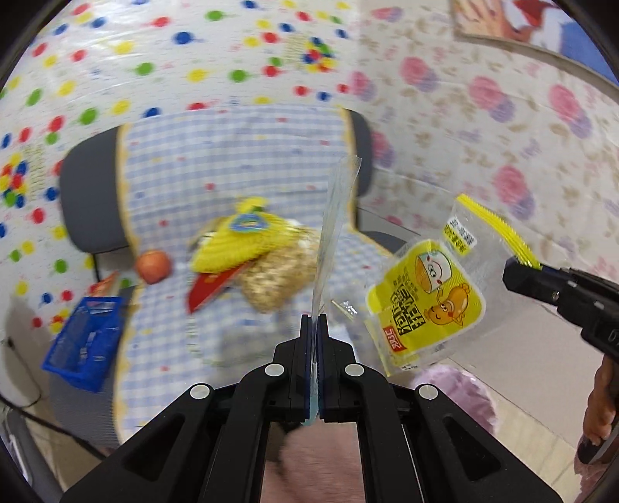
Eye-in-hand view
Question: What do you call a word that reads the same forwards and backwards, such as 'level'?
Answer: It is called a palindrome.

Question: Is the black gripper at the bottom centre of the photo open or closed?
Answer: The gripper is closed, with its two fingers meeting in the middle.

Question: Which sits in front relative to the camera, point (400, 206) or the orange ball located at (153, 266)? Tell me briefly.
Answer: The orange ball located at (153, 266), I think.

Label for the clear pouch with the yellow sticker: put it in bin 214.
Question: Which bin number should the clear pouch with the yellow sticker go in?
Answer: It should go in bin 214.

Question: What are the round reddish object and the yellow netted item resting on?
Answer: They are resting on a blue-and-white checked cloth draped over grey seating.

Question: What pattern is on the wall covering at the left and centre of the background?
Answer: It has scattered dots in red, yellow, green and blue on a white background.

Question: From the viewpoint of this shot, is the spot located at (236, 243) under 800 mm away?
Answer: yes

